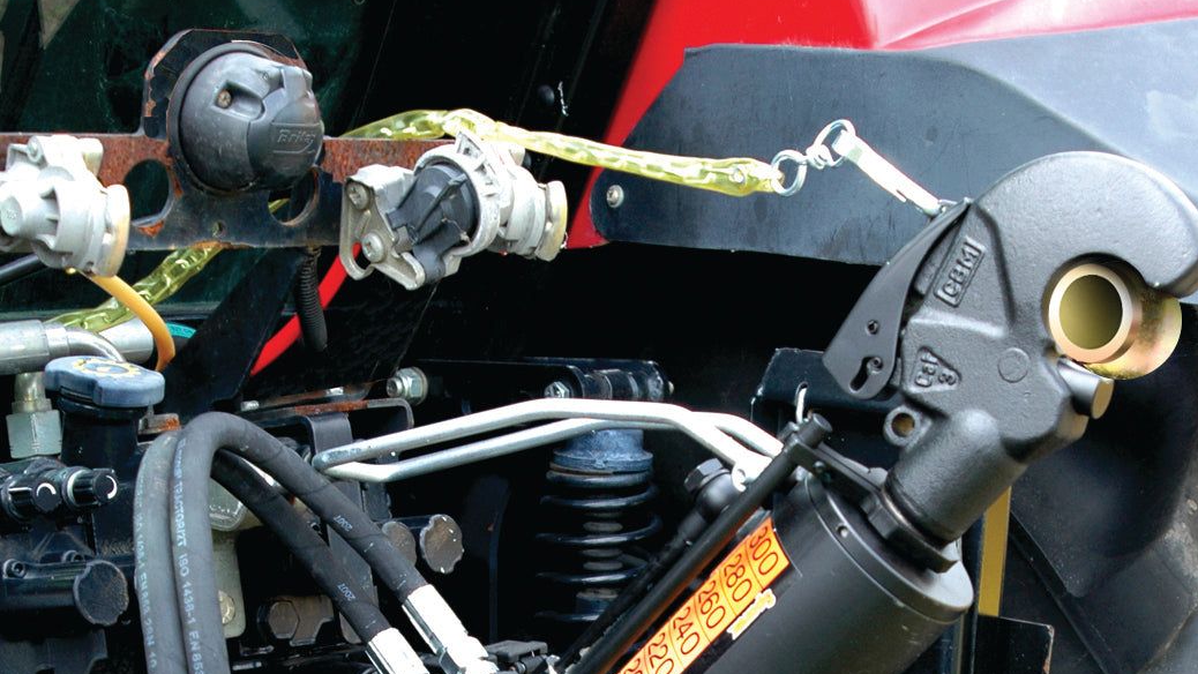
A gripper closing on the coil spring needs an opening of about 8 cm.
When the black rubber hose at (x=207, y=621) and the coil spring are compared by distance to the camera, the closer is the black rubber hose.
